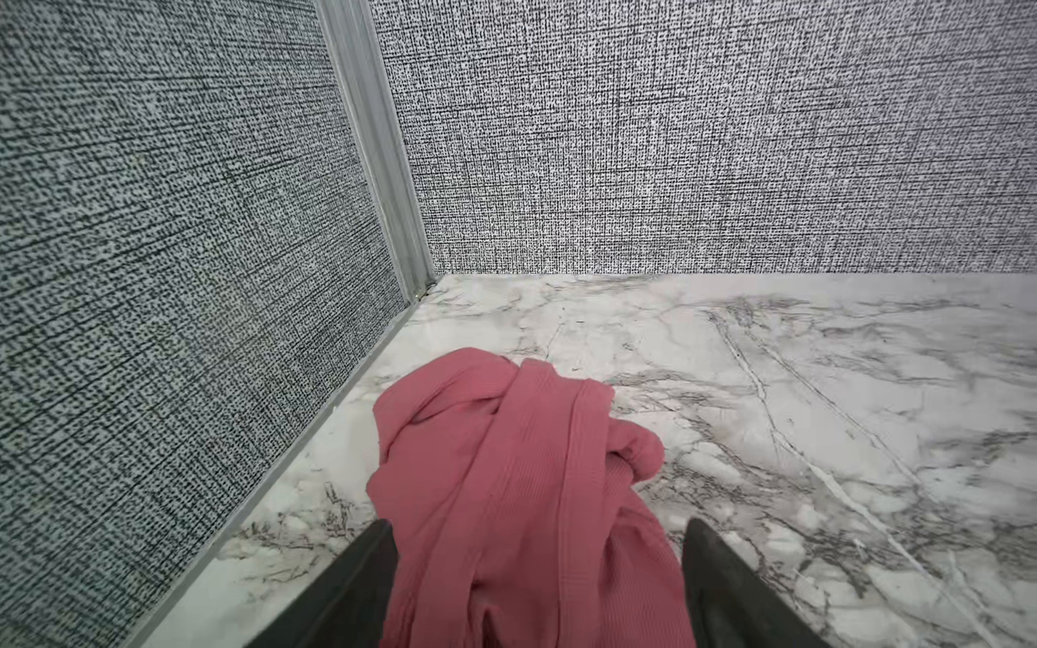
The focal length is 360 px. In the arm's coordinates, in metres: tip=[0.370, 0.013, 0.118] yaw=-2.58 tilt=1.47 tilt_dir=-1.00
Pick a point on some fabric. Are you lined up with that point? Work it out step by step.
Fabric: pixel (505, 477)
Spot straight below the gripper: below the picture
Gap right in the picture ≈ -0.017 m
Gap up in the picture ≈ 0.066 m
Picture right, in the arm's axes = (cos(yaw), sin(yaw)) = (cos(-2.58), sin(-2.58)) = (-0.846, -0.533)
Picture up, in the arm's axes = (-sin(yaw), cos(yaw)) = (0.533, -0.846)
Move = gap right * picture right + gap up * picture up = -0.017 * (-0.846, -0.533) + 0.066 * (0.533, -0.846) = (0.050, -0.047) m
Target = tip + move = (0.370, 0.013) + (0.050, -0.047) = (0.420, -0.034) m
Length of the move = sqrt(0.050^2 + (-0.047)^2) = 0.069 m
Lined up (within 0.02 m)? 0.069 >= 0.02, so no
